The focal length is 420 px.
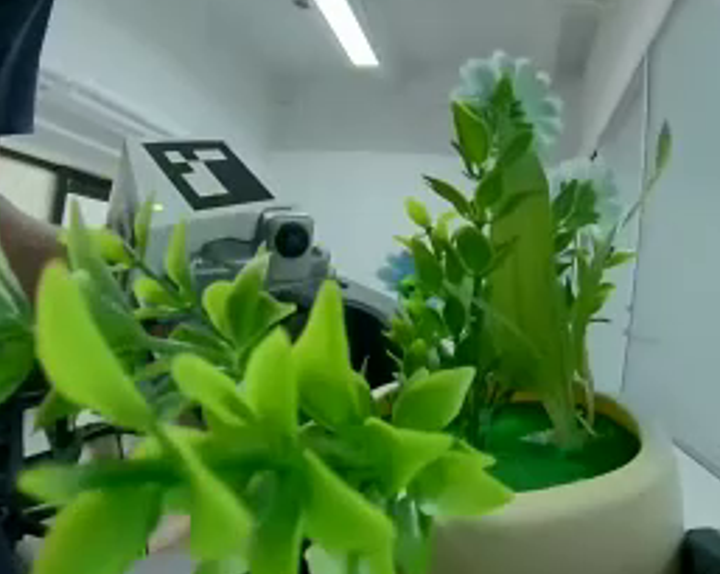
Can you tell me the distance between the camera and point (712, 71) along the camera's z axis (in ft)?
2.301

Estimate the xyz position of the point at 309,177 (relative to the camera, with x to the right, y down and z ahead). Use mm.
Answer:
(-326, -674, 2724)

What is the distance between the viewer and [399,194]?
8.246 feet

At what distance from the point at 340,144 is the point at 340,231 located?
1.786ft

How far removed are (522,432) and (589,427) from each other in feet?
0.049

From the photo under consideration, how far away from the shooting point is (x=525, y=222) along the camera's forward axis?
84 mm

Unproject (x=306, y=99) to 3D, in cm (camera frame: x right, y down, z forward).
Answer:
(-38.3, -120.5, 277.1)

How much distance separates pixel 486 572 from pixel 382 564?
0.017m

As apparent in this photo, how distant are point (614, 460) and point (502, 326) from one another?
0.036 meters

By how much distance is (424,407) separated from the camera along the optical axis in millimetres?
65

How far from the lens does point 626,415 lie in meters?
0.073

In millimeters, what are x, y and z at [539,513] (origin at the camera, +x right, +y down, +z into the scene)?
(24, 33, 51)

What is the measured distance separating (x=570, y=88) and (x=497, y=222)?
9.274ft

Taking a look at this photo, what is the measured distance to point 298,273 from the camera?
0.237 meters

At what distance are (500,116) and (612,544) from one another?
0.090m

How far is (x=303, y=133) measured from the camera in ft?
9.056

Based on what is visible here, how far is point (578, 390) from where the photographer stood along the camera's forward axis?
80 mm

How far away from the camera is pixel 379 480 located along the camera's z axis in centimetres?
5.5
